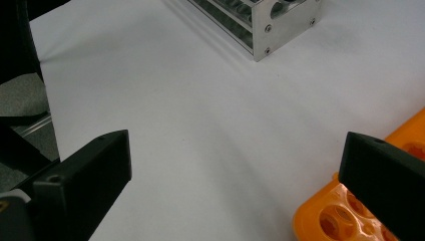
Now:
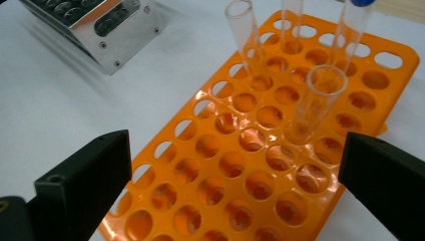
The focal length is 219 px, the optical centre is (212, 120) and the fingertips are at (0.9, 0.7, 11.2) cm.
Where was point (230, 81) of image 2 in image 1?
out of view
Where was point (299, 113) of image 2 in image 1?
out of view
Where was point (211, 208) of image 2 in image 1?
out of view
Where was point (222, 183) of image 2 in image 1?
out of view
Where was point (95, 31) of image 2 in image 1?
[270, 12]
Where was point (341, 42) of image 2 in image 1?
out of view
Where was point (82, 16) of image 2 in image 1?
out of view
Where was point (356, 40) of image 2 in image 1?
out of view
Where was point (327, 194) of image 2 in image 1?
out of view
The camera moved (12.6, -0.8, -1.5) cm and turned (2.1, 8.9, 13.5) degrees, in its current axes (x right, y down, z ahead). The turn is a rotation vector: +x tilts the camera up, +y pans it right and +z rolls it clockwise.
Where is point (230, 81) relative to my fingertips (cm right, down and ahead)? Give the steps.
Match in image 1: out of view, so can't triangulate
Depth by eye ≈ 17.9 cm
Right of the camera = (x − centre x) × depth / focal length = (230 − 212) × 17.9 / 219 = 1.5 cm
Down from the camera = (y − centre y) × depth / focal length = (81 − 120) × 17.9 / 219 = -3.2 cm
From the fingertips = (right, down, depth) − fingertips = (1.5, -3.2, 17.9) − (0.9, 0.7, 11.2) = (0.6, -3.9, 6.7) cm
Would closing now pinch that exact spot? no
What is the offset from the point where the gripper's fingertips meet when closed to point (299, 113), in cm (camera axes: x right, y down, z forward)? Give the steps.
Match in image 1: out of view, so can't triangulate
Depth by eye ≈ 11.4 cm
Right of the camera = (x − centre x) × depth / focal length = (299 − 212) × 11.4 / 219 = 4.5 cm
Down from the camera = (y − centre y) × depth / focal length = (113 − 120) × 11.4 / 219 = -0.4 cm
From the fingertips = (right, down, depth) − fingertips = (4.5, -0.4, 11.4) − (0.9, 0.7, 11.2) = (3.6, -1.1, 0.2) cm
Would closing now pinch that exact spot? maybe
